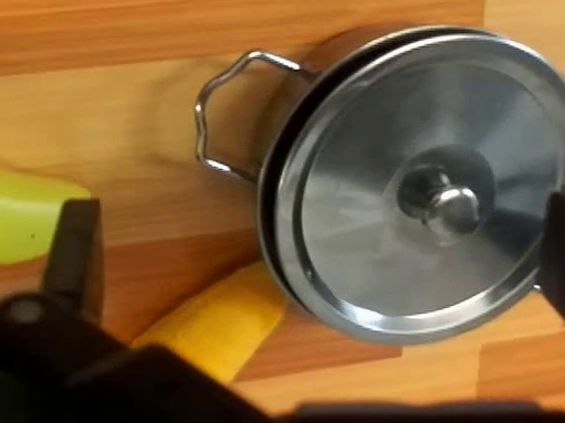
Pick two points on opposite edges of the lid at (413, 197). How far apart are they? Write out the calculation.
True size ~ 9.6 cm
Endpoints: (340, 329), (503, 38)
Size in pixels = sqrt((503 - 340)**2 + (329 - 38)**2) = 334 px
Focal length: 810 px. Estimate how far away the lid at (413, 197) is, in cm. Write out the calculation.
Distance from the camera = focal length * true size / size in pixels = 810 * 9.6 / 334 = 23.3 cm
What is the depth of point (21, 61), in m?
0.23
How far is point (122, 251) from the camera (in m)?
0.26
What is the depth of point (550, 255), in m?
0.16
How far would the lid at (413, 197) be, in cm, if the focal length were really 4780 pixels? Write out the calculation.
Distance from the camera = focal length * true size / size in pixels = 4780 * 9.6 / 334 = 137.4 cm
